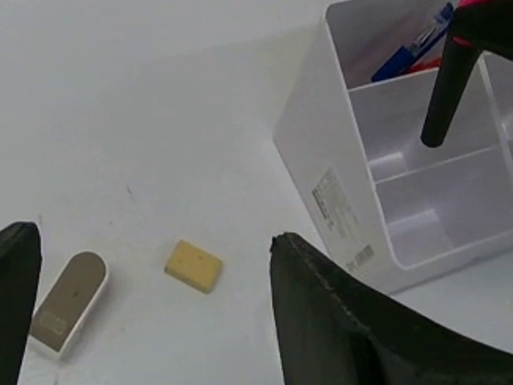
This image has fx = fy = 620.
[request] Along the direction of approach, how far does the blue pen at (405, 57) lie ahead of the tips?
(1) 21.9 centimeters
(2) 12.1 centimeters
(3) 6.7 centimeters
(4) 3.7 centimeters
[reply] 1
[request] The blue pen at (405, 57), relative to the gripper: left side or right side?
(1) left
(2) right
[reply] 2
